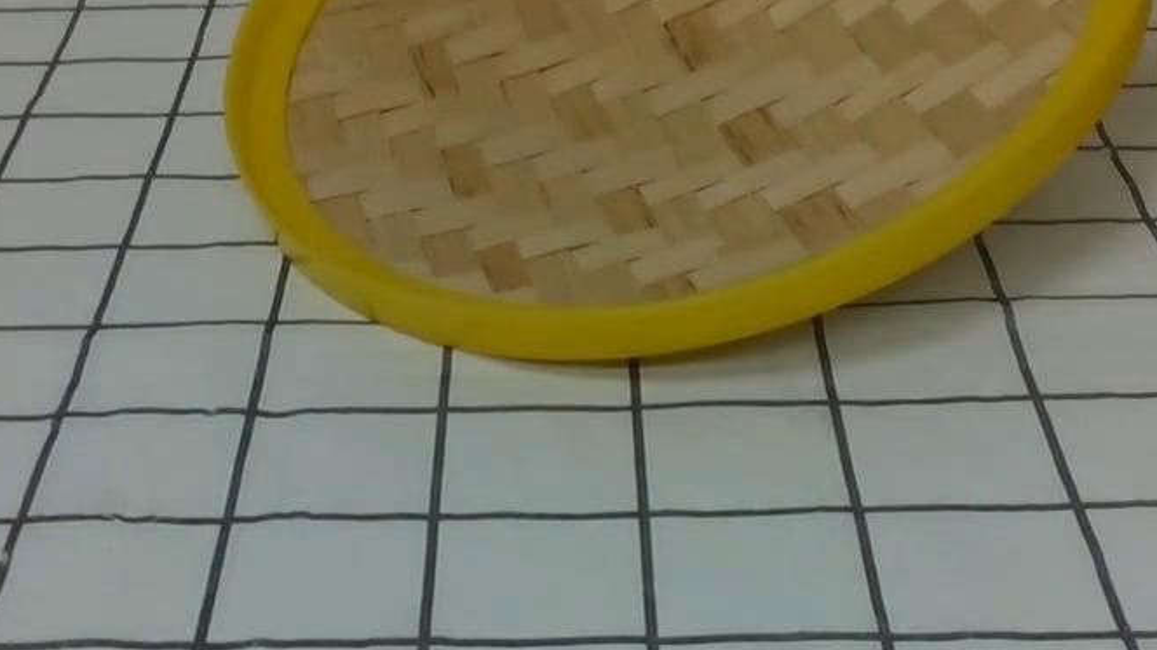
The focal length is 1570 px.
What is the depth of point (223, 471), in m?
0.37
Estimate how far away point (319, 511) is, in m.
0.36
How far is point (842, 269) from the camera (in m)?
0.38
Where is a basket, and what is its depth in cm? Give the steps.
Pixel: (626, 122)
Edges: (229, 129), (1088, 129)
Span in the image = 1088 - 229 = 859 px
True span ≈ 23.3 cm
Distance = focal length × true span / span in the image = 1570 × 23.3 / 859 = 42.6 cm
